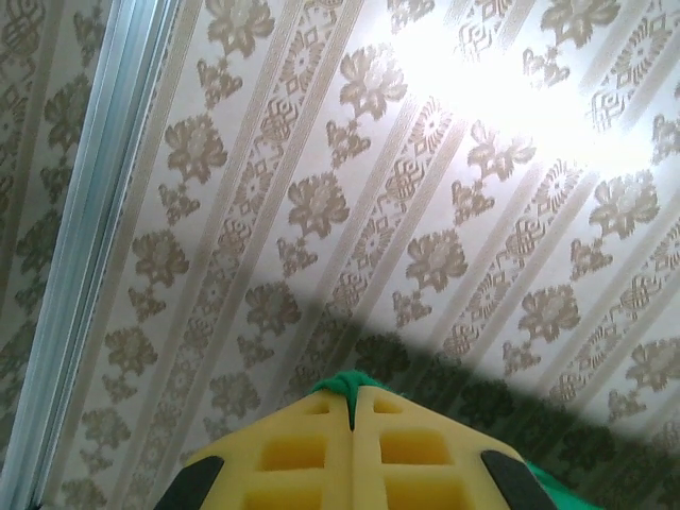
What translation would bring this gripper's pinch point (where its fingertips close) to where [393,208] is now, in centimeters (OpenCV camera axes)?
(5.1, -8.4, 34.4)

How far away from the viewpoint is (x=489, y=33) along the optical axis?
380 mm

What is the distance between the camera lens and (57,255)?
44.2cm

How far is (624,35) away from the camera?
1.219ft

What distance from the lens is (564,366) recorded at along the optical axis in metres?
0.48

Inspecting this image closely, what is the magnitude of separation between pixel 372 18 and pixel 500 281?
0.30 metres

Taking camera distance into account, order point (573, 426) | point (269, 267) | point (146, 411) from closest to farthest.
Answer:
point (269, 267)
point (573, 426)
point (146, 411)

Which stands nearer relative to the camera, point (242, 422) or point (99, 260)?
point (99, 260)

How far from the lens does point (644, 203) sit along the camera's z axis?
414 mm

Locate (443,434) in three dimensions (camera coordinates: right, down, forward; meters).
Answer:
(0.017, 0.030, 0.070)

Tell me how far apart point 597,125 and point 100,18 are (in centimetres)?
46.7

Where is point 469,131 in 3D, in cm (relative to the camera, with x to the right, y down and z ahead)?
(12.4, -12.3, 40.8)

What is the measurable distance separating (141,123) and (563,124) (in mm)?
425

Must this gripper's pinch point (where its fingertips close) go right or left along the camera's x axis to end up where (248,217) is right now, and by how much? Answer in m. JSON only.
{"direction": "left", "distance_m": 0.107}

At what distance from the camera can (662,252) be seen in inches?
16.82

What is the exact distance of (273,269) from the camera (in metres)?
0.47

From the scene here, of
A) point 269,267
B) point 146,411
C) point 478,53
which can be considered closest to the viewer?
point 478,53

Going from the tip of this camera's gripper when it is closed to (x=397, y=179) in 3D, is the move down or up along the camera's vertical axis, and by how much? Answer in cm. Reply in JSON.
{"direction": "up", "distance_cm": 11.4}

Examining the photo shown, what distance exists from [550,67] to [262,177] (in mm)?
301

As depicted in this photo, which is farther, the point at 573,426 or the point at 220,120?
the point at 573,426

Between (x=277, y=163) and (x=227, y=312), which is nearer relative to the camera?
(x=277, y=163)

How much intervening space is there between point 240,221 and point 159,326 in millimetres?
174

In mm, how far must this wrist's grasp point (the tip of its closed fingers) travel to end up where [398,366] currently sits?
418

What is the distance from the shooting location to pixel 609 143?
1.311 feet

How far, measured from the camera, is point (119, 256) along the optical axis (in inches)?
18.89

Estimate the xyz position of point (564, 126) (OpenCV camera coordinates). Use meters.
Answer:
(0.215, -0.125, 0.399)

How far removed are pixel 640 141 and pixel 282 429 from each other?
46.3 centimetres
